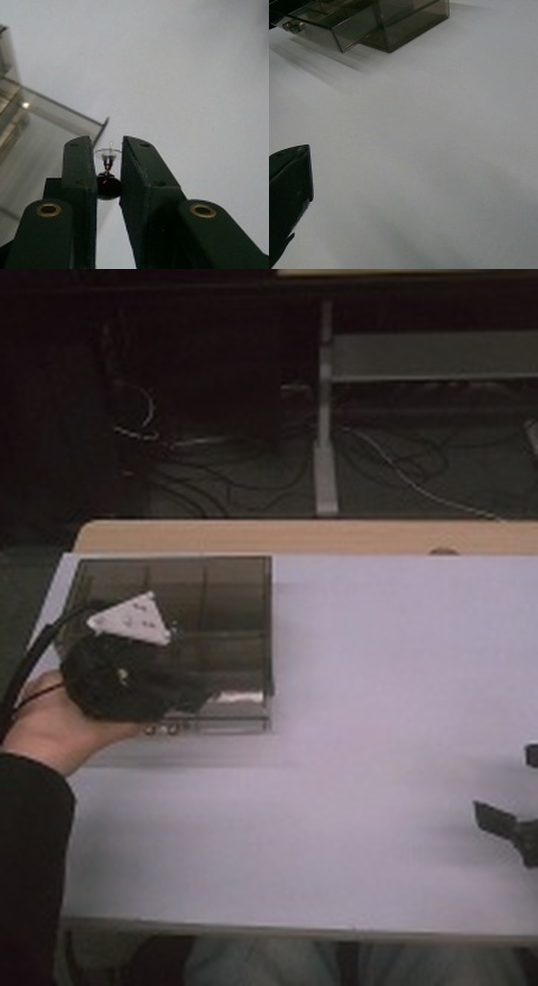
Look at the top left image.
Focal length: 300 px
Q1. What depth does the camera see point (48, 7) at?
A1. 12.5 inches

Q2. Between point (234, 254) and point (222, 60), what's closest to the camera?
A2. Point (234, 254)

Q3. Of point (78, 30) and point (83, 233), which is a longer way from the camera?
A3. Point (78, 30)

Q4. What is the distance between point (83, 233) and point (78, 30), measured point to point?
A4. 10.7 inches

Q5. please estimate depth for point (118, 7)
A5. 13.2 inches

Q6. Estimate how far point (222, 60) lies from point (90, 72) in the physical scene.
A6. 5.2 inches

